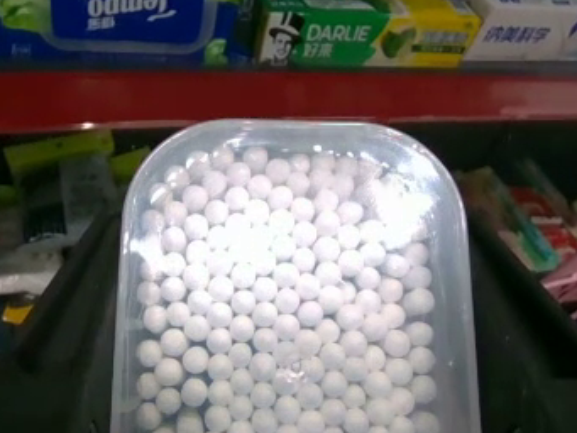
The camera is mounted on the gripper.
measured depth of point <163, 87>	39 centimeters
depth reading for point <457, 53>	48 centimeters
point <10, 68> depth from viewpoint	35 centimeters
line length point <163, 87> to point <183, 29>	4 centimeters
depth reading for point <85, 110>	38 centimeters
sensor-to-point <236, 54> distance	41 centimeters
